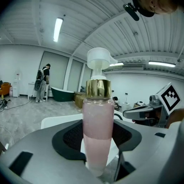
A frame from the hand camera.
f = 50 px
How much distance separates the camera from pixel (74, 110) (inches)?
Close to 80.5 in.

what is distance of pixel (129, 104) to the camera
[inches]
The camera is 110.5 in from pixel (129, 104).

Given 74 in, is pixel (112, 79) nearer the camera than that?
no

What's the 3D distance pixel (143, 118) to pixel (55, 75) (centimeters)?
364.8 cm

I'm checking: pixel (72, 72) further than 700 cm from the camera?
no

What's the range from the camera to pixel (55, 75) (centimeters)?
Somewhere near 279.0 cm.

